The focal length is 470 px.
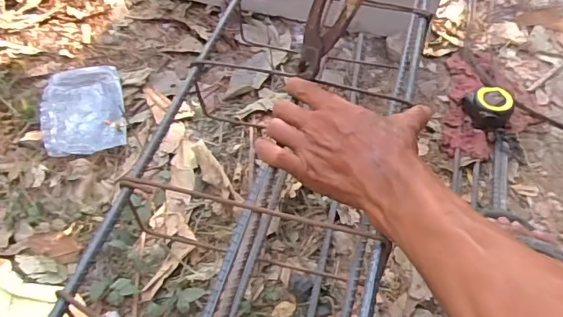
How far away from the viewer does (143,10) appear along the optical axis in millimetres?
950

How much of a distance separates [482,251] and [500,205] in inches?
18.96

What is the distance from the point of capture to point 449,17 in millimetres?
973

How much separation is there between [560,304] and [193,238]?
500 millimetres

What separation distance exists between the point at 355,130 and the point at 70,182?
0.482 metres

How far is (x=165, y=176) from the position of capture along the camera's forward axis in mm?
723

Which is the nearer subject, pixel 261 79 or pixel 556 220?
pixel 556 220

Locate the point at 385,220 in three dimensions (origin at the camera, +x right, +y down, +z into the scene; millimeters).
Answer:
(80, 47, 359)

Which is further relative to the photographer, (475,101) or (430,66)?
(430,66)

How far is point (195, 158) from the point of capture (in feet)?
2.412

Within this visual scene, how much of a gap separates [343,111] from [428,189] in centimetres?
11.2

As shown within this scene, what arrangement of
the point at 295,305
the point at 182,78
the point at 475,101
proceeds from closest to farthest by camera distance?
the point at 295,305, the point at 475,101, the point at 182,78

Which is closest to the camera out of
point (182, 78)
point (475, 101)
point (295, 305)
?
point (295, 305)

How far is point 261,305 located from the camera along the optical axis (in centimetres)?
61.3

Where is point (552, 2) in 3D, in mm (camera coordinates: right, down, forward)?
(591, -341, 1014)

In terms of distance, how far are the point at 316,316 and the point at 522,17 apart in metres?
0.772

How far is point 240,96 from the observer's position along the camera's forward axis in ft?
2.732

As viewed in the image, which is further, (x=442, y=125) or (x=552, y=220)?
(x=442, y=125)

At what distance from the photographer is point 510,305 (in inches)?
9.36

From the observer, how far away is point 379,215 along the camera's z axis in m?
0.368

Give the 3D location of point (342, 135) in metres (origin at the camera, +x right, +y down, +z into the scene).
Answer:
(0.053, -0.020, 0.405)

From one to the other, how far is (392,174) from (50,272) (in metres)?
0.491

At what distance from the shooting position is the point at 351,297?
16.15 inches
